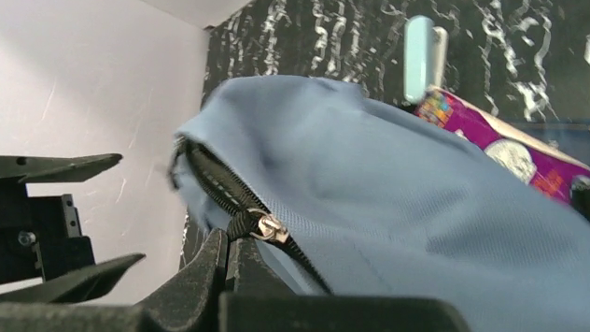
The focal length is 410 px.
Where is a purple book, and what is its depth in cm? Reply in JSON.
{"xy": [546, 167], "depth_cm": 34.6}
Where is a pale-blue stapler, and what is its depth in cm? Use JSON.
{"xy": [425, 36], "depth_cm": 47.6}
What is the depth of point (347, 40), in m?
0.643
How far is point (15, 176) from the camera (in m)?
0.326
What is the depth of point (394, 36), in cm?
57.2
